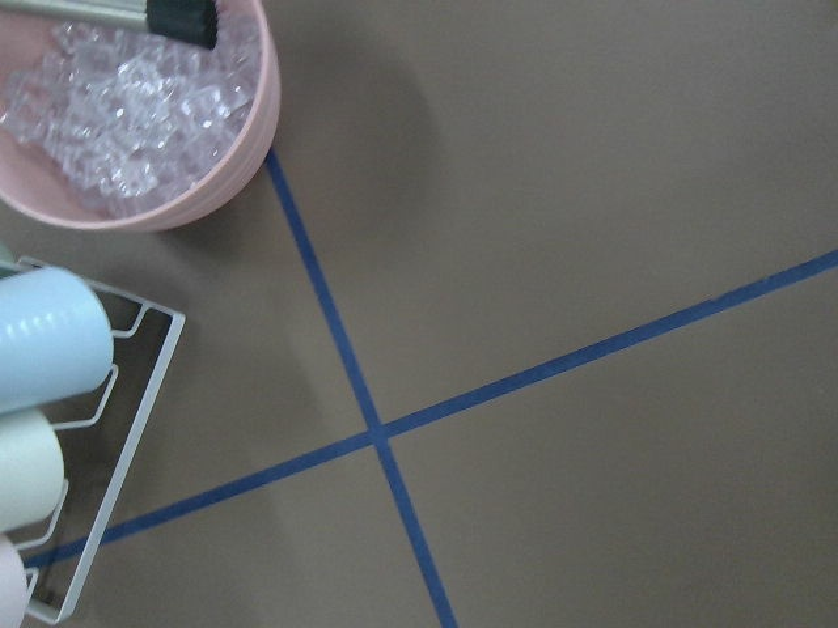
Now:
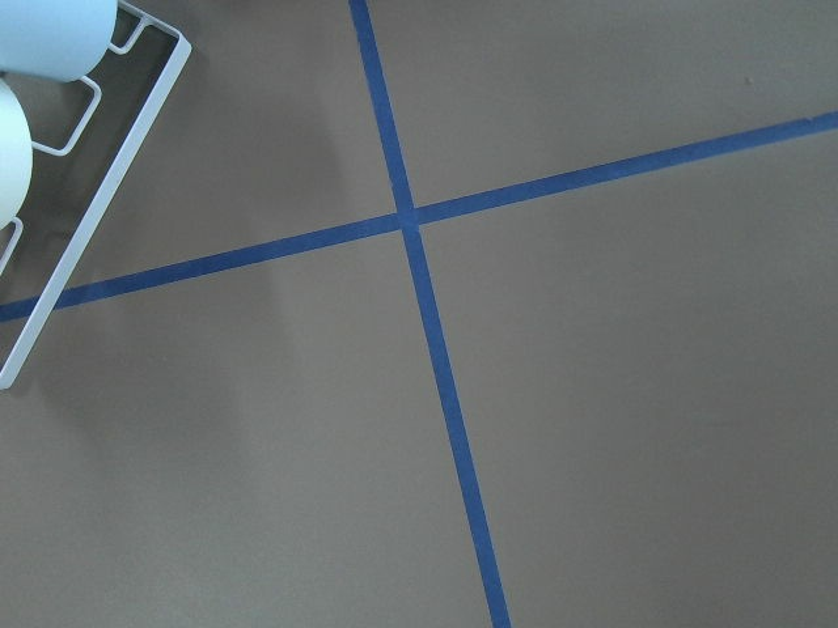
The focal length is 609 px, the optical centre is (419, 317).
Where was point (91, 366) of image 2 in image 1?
[134, 592]
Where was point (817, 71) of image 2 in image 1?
[713, 256]
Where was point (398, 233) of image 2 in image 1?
[371, 448]
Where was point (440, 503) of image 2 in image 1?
out of view
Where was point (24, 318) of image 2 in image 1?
[78, 555]
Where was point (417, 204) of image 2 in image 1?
[383, 421]
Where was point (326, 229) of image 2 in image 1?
[310, 452]
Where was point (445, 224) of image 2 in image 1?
[409, 435]
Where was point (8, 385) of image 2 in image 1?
[71, 612]
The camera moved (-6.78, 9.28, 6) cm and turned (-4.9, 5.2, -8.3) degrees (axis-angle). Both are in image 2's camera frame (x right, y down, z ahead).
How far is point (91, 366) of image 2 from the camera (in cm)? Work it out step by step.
Match in image 1: (134, 592)
Lens distortion: small
Corrected for the turn = (134, 592) rotated by (4.9, -5.2, 8.3) degrees = (40, 496)
Disparity in y = 496 − 366 = 130 px
Pixels from centre = 496 − 317 = 179 px
Depth = (focal length × move down − pixels from centre × move ahead) ÷ disparity = (609 × 9.28 − 179 × 6) ÷ 130 = (5651.52 − 1074) ÷ 130 = 4577.52 ÷ 130 = 35.2 cm
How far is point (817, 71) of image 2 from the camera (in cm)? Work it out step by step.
Match in image 1: (713, 256)
Lens distortion: small
Corrected for the turn = (713, 256) rotated by (4.9, -5.2, 8.3) degrees = (659, 245)
Disparity in y = 245 − 71 = 174 px
Pixels from centre = 245 − 317 = -72 px
Depth = (focal length × move down − pixels from centre × move ahead) ÷ disparity = (609 × 9.28 − (-72) × 6) ÷ 174 = (5651.52 − (-432)) ÷ 174 = 6083.52 ÷ 174 = 35.0 cm
